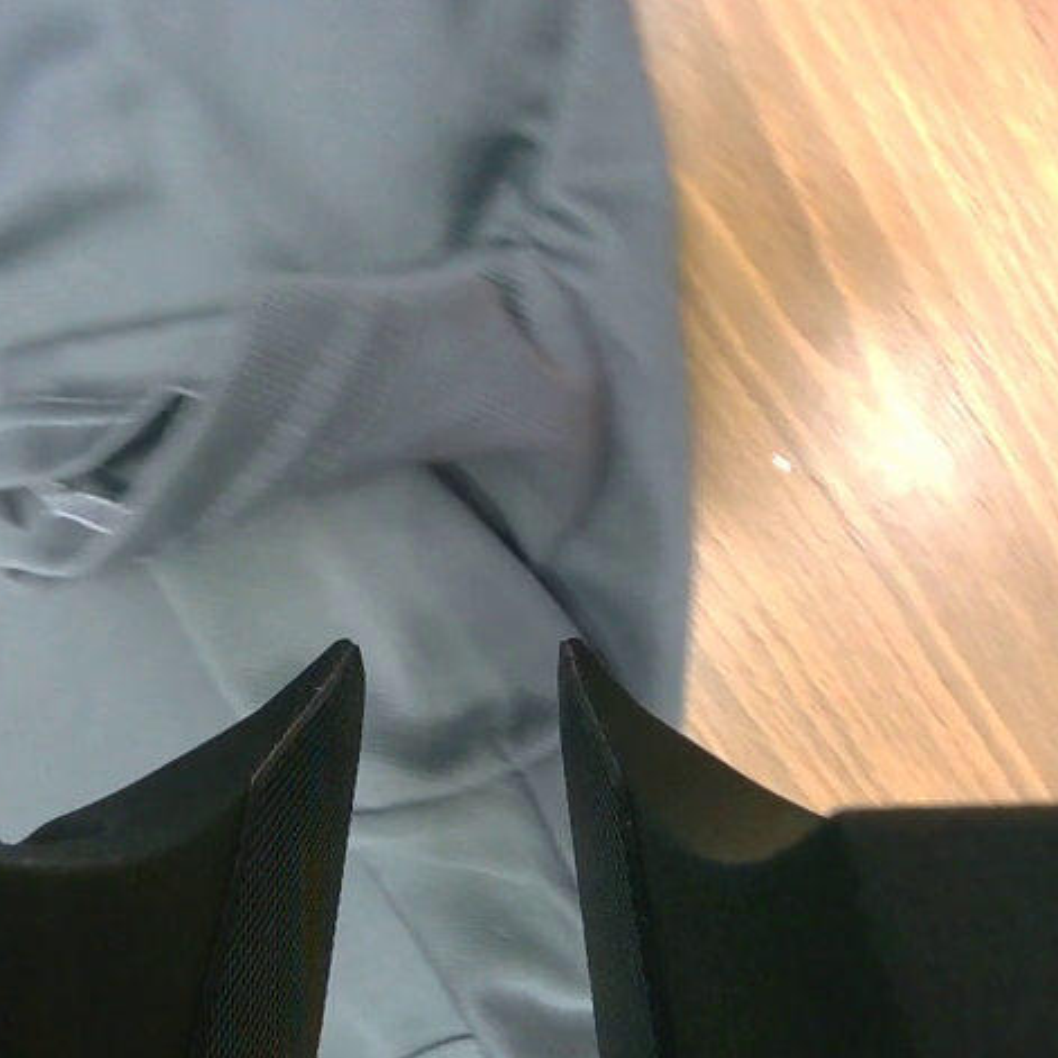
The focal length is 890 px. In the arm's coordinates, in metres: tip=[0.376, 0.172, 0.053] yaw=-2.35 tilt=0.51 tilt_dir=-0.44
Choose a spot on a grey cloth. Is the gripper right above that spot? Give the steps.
Grey cloth: at (322, 389)
Spot straight below the gripper: (489, 580)
Error right in the image ≈ -0.012 m
Error up in the image ≈ 0.050 m
Image right, in the arm's axes = (cos(yaw), sin(yaw)) = (cos(-2.35), sin(-2.35)) = (-0.703, -0.711)
Image up, in the arm's axes = (-sin(yaw), cos(yaw)) = (0.711, -0.703)
Move = error right * image right + error up * image up = -0.012 * (-0.703, -0.711) + 0.050 * (0.711, -0.703) = (0.044, -0.027) m
Goal = tip + move = (0.376, 0.172) + (0.044, -0.027) = (0.420, 0.145) m
Length of the move = sqrt(0.044^2 + (-0.027)^2) = 0.052 m
Lined up (within 0.02 m)? 0.052 >= 0.02, so no
